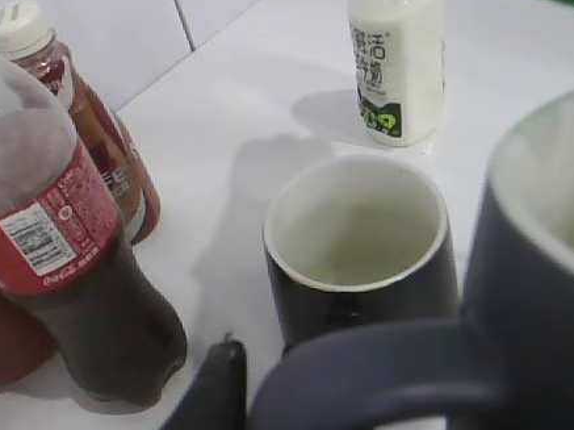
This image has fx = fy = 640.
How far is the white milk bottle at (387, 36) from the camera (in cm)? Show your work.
Real size ≈ 5.6 cm
Edges: (351, 36), (443, 36)
Apparent size = 443 − 351 = 92 px
Distance = focal length × real size ÷ apparent size = 640 × 5.6 ÷ 92 = 39.0 cm
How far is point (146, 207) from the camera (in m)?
0.42
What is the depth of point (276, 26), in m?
0.58
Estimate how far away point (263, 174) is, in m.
0.45
